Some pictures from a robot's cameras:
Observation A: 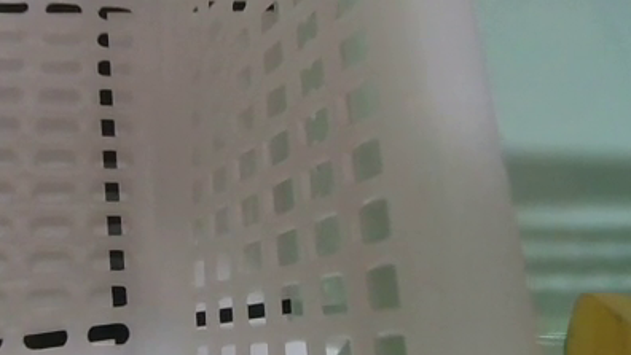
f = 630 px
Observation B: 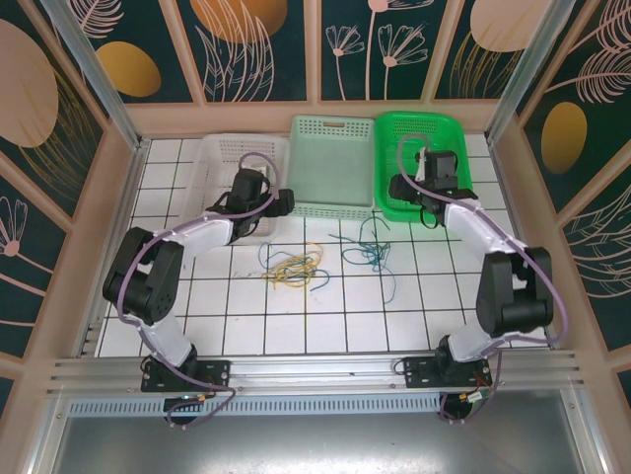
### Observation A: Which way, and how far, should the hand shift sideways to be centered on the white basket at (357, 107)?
Right 16 mm.

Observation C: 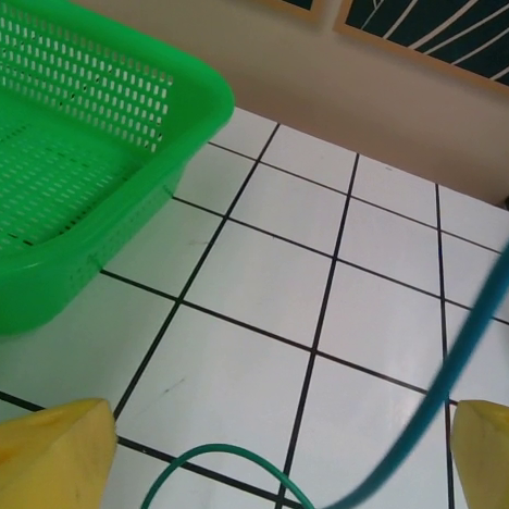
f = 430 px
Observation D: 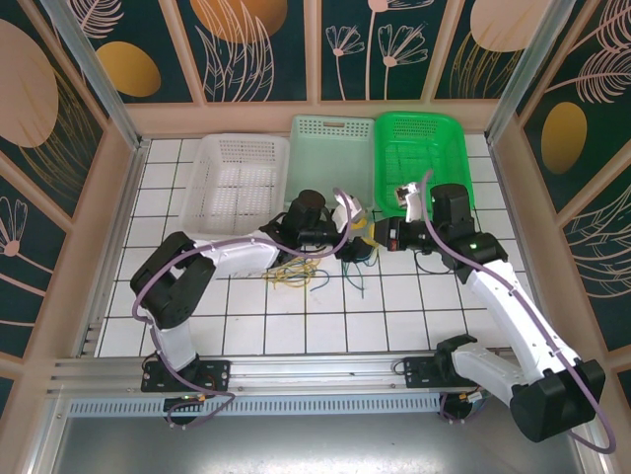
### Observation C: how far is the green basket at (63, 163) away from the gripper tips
Approximately 341 mm.

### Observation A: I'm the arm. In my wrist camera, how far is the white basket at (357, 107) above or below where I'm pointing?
Up 20 mm.

